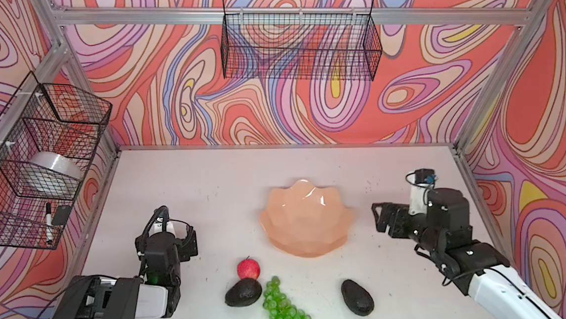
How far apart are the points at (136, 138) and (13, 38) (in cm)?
49.3
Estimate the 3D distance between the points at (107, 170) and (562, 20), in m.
1.332
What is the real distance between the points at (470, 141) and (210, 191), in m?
0.890
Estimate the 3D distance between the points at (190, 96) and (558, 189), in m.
1.002
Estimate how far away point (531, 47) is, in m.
0.956
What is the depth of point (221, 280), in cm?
93.2
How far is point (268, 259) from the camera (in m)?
0.953
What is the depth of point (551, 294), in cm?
88.3
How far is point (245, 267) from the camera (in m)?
0.899
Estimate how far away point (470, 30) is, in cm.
98.5
